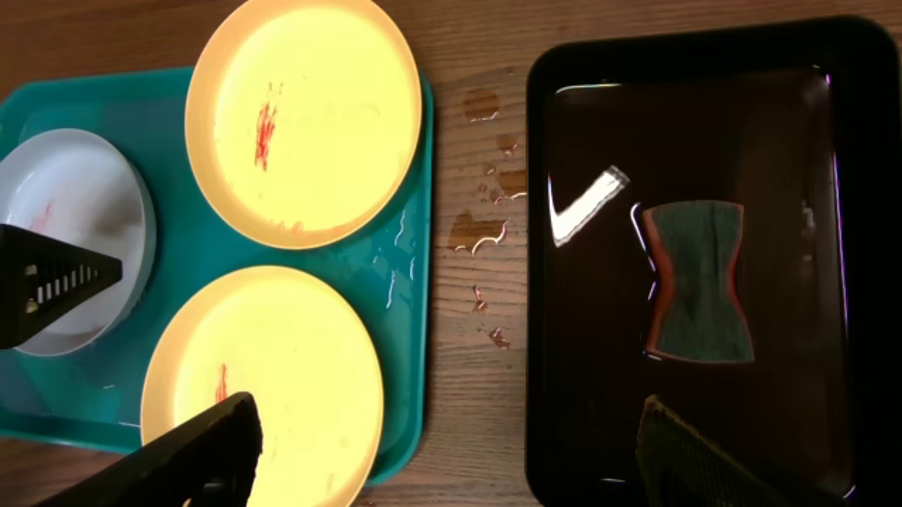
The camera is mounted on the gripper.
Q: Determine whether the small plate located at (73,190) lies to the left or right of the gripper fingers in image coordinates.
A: left
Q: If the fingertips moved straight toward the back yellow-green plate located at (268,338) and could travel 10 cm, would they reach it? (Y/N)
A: N
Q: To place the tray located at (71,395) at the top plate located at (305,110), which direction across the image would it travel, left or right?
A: right
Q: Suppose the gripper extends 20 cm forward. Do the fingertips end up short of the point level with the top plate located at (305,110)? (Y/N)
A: Y
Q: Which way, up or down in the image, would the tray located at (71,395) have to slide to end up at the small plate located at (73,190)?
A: up
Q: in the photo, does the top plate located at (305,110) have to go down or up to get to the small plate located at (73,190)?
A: down
